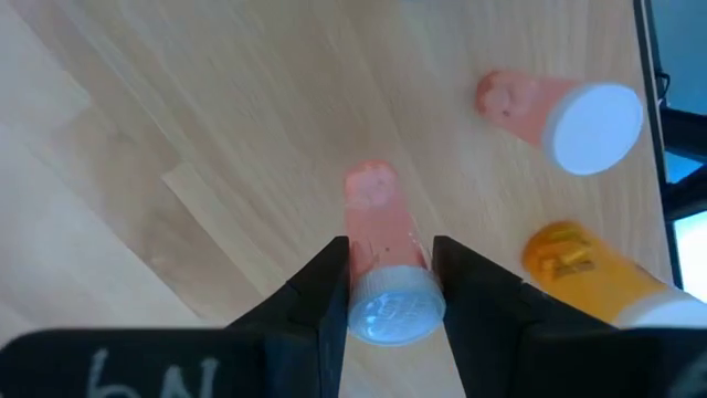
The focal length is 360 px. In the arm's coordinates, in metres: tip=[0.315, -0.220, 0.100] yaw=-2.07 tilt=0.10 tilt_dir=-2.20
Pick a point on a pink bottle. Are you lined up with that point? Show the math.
Pink bottle: pixel (380, 265)
Where the gripper would land: (387, 257)
Offset right in the image ≈ -0.004 m
Offset up in the image ≈ 0.007 m, ignoring height (the point only appears below the landing spot because of the viewpoint)
Image right, in the arm's axes = (cos(yaw), sin(yaw)) = (cos(-2.07), sin(-2.07)) = (-0.479, -0.878)
Image up, in the arm's axes = (-sin(yaw), cos(yaw)) = (0.878, -0.479)
Move = offset right × image right + offset up × image up = -0.004 × (-0.479, -0.878) + 0.007 × (0.878, -0.479) = (0.008, 0.000) m
Goal = tip + move = (0.315, -0.220) + (0.008, 0.000) = (0.323, -0.220) m
Distance to move = √(0.008² + 0.000²) = 0.008 m
Lined up (within 0.02 m)? 0.008 < 0.02, so yes
